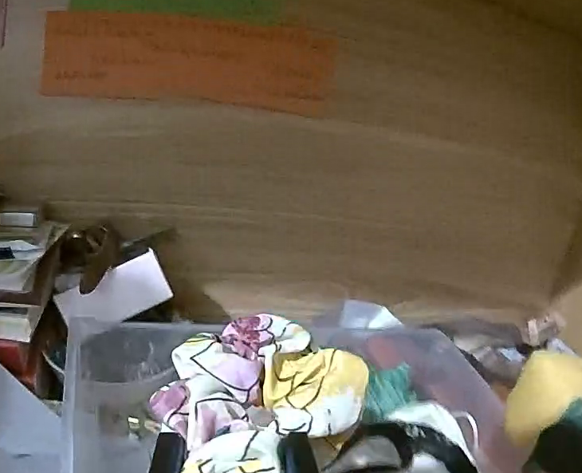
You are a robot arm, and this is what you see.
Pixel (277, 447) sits 10 cm from the camera.
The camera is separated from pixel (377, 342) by 33 cm.
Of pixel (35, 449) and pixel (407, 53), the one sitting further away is pixel (407, 53).
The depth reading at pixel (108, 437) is 26 cm.
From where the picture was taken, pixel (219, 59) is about 33 cm away.
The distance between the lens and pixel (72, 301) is 28 cm.
